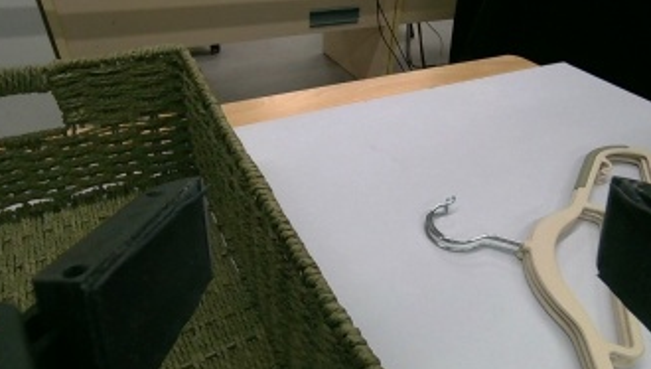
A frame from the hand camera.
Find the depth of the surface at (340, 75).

206.6 centimeters or so.

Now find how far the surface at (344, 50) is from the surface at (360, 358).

My estimate is 209.4 centimeters.

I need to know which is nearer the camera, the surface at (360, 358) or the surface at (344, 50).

I'd say the surface at (360, 358).

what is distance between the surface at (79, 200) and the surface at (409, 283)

Close to 26.8 centimeters.

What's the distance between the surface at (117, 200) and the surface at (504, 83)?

I'd say 51.9 centimeters.

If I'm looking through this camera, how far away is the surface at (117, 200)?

It's roughly 36.5 centimeters from the lens.

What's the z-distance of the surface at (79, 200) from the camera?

It's 35.8 centimeters away.

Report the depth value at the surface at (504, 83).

60.4 centimeters from the camera.

